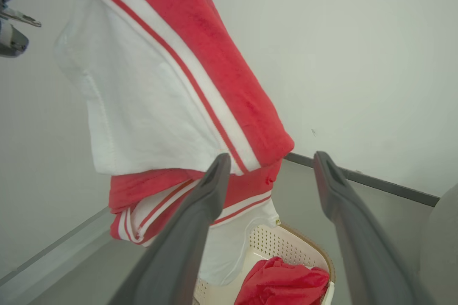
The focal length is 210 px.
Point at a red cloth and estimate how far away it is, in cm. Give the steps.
Location: (280, 283)
Edge pixels: (244, 280), (328, 280)
Span in pixels = 328 - 244 = 84 px
Real span ≈ 17.8 cm
Depth = focal length · real span / span in pixels = 210 · 17.8 / 84 = 44.5 cm
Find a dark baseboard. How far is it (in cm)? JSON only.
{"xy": [390, 187], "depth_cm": 77.6}
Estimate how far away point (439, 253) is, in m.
0.337
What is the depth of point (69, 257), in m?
0.643
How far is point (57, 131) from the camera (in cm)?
55.8
